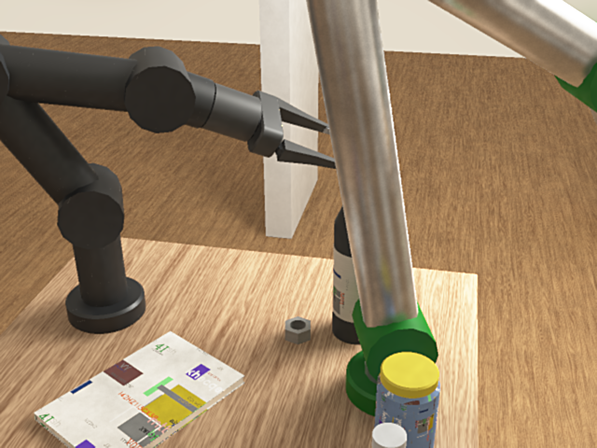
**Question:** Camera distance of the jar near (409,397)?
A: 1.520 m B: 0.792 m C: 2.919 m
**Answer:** B: 0.792 m

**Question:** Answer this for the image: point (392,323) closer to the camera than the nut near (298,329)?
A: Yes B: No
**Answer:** A: Yes

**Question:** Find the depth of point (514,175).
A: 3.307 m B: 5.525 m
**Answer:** A: 3.307 m

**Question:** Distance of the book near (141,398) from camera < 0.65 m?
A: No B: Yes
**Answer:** A: No

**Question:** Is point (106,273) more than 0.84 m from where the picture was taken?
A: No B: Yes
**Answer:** B: Yes

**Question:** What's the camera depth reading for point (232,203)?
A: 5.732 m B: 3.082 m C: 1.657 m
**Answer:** B: 3.082 m

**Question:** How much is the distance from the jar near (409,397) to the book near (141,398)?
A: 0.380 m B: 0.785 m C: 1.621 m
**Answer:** A: 0.380 m

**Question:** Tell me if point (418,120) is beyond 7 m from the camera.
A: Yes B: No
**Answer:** B: No

